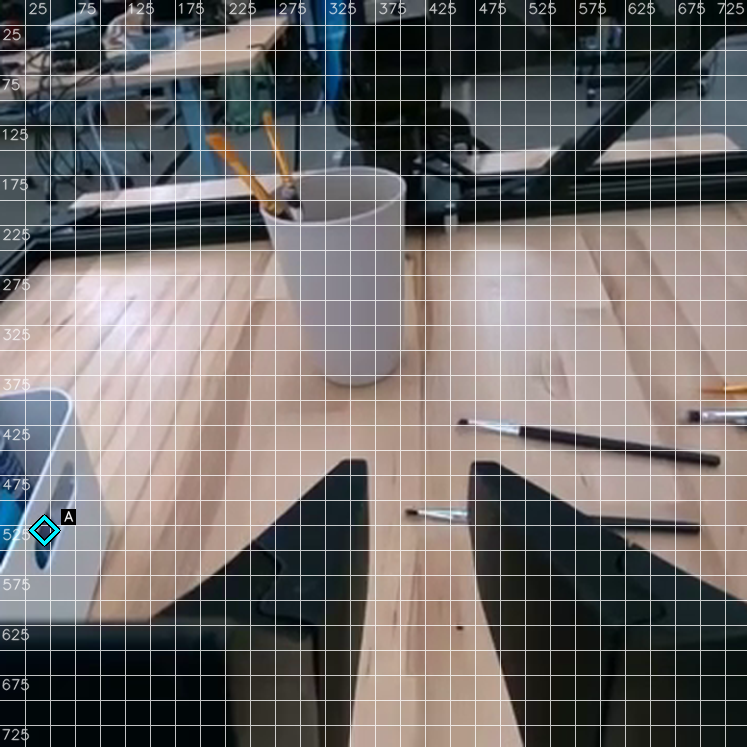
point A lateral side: left
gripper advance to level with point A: 5.9 in
